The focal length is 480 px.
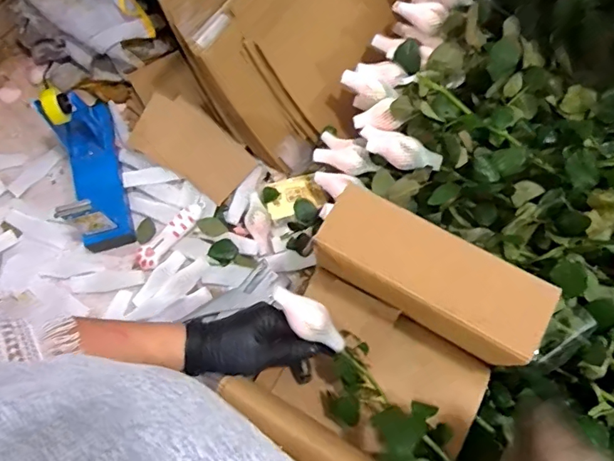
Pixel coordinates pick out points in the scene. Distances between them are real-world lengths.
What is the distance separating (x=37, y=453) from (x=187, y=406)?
8.8cm

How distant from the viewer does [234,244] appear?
2.065ft

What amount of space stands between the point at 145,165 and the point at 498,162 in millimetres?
453

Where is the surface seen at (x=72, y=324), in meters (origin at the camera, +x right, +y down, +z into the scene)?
(-0.200, 0.081, 0.409)

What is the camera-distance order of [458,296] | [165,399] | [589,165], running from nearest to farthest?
[165,399], [458,296], [589,165]

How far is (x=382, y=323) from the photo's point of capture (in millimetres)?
510

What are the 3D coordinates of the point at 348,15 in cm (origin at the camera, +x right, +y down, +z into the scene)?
(5.5, -28.6, 63.6)

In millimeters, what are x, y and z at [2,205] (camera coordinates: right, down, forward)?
(-414, -34, 649)

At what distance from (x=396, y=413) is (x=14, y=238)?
546 millimetres

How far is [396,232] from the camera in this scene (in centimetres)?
43.4

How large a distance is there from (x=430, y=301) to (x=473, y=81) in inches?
11.82

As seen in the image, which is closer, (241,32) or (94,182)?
(241,32)

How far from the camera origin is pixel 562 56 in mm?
550

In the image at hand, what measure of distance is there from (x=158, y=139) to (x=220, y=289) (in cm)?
22.1

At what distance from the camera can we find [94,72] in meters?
0.69

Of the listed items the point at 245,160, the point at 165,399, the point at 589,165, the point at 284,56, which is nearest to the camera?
the point at 165,399

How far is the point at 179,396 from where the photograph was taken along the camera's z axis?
30.6 cm

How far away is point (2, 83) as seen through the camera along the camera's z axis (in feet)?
2.38

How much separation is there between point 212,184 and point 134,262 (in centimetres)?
14.6

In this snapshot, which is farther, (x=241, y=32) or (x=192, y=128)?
(x=192, y=128)

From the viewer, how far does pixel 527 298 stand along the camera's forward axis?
41.0 cm

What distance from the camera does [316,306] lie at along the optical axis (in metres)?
0.44

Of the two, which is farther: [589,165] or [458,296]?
[589,165]
